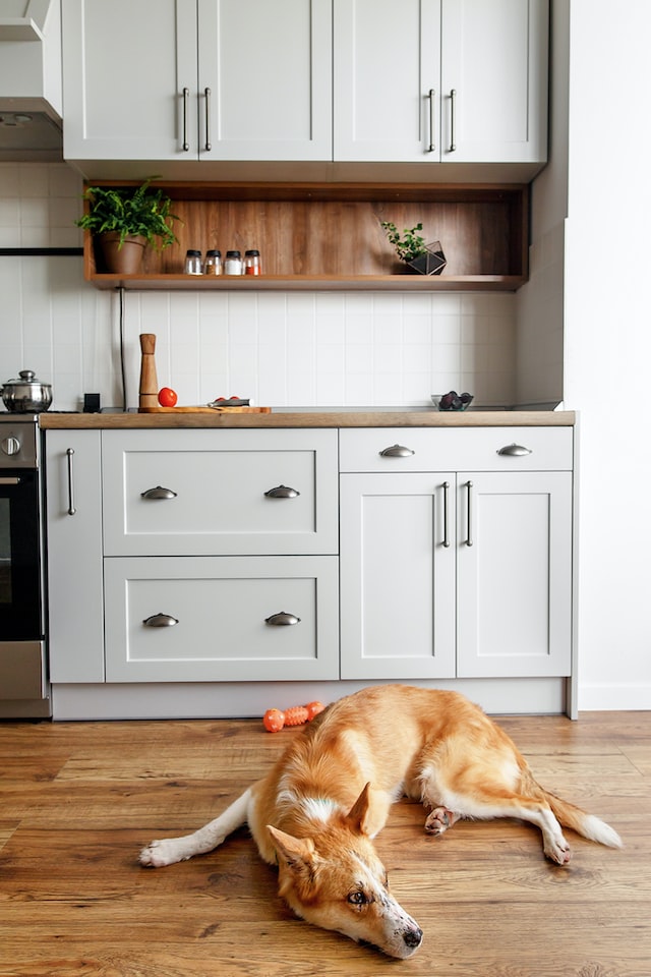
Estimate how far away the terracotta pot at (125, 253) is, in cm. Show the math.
Opposite edges: (99, 242), (146, 242)
Real size ≈ 18.2 cm
Size in pixels = 146 - 99 = 47 px
Focal length ≈ 830 px
Distance = focal length * real size / size in pixels = 830 * 18.2 / 47 = 321.4 cm
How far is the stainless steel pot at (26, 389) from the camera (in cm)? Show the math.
Opposite edges: (0, 392), (52, 392)
Real size ≈ 18.1 cm
Size in pixels = 52 - 0 = 52 px
Distance = focal length * real size / size in pixels = 830 * 18.1 / 52 = 288.9 cm
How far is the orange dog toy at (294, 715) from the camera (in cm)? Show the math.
Opposite edges: (262, 724), (325, 707)
Real size ≈ 21.2 cm
Size in pixels = sqrt((325 - 262)^2 + (724 - 707)^2) = 65 px
Distance = focal length * real size / size in pixels = 830 * 21.2 / 65 = 270.7 cm
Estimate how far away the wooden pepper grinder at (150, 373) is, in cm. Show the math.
Opposite edges: (148, 333), (148, 411)
Real size ≈ 30.6 cm
Size in pixels = 411 - 333 = 78 px
Distance = focal length * real size / size in pixels = 830 * 30.6 / 78 = 325.6 cm
